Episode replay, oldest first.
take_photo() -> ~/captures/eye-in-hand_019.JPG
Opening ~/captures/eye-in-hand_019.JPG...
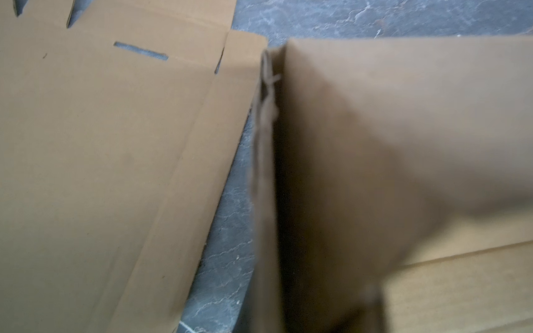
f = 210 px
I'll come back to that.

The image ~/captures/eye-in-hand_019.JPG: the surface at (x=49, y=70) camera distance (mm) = 202
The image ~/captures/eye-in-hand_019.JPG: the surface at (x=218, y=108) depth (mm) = 199
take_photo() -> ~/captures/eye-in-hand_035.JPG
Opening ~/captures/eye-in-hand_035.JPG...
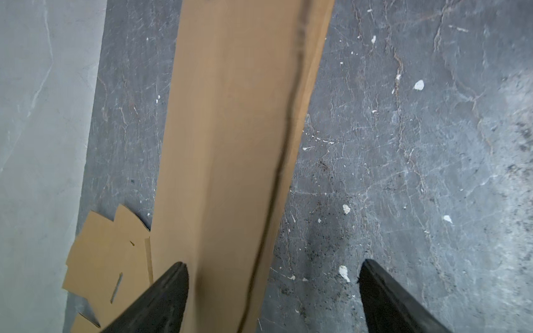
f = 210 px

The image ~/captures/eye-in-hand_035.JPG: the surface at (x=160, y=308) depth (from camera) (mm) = 82
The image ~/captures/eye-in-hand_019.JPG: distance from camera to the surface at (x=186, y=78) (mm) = 208
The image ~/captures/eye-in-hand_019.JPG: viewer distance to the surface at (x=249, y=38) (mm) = 214
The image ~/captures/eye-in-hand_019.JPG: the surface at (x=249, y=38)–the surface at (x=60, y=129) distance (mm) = 188
